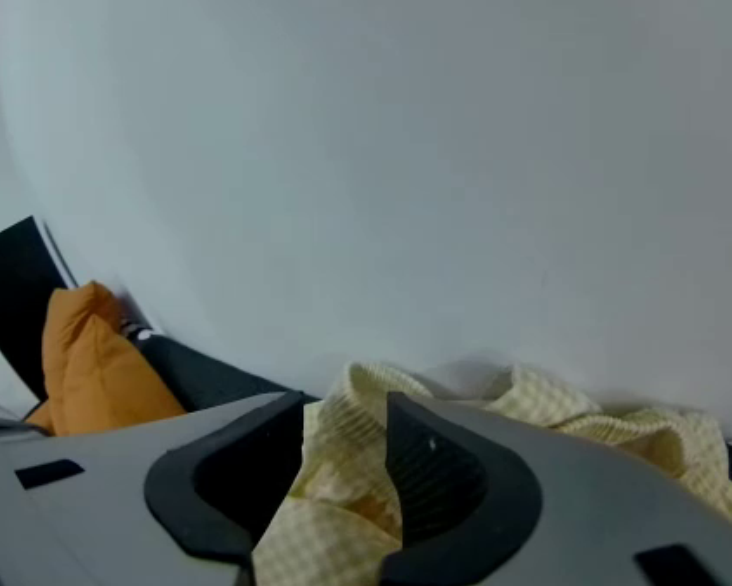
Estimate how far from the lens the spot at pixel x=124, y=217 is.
0.195 m.
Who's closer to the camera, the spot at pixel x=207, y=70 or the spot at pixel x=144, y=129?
The spot at pixel x=207, y=70.
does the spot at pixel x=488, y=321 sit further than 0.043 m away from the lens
Yep.
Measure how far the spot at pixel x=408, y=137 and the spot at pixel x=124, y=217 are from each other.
0.284 m.
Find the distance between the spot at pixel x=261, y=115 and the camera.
0.093 m.
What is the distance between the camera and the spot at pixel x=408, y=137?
0.079 m.
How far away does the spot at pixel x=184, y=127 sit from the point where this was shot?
0.111 m.
